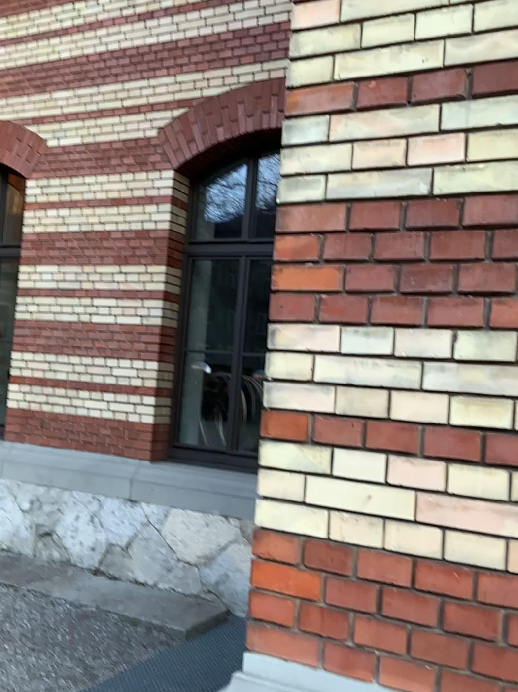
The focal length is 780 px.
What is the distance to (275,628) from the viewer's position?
1812 millimetres

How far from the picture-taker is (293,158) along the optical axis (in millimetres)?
1879

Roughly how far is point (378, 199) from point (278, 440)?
0.60 metres

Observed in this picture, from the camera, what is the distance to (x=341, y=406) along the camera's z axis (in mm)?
1783

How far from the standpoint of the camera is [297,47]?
6.29 feet

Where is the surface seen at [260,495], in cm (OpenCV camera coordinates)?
(0, 36, 188)

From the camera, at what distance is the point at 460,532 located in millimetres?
1644

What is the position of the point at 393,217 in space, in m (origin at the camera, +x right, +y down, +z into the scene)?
(0.30, -0.29, 1.77)

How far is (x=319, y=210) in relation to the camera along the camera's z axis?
6.05ft

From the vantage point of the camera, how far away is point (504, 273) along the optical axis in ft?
5.42

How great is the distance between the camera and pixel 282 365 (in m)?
1.85

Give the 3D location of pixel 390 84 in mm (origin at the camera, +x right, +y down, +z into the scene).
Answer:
(298, -595, 1796)

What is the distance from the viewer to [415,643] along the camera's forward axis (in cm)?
167

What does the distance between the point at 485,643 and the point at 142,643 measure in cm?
345

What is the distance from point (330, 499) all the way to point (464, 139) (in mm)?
839

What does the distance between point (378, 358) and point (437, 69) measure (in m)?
0.65
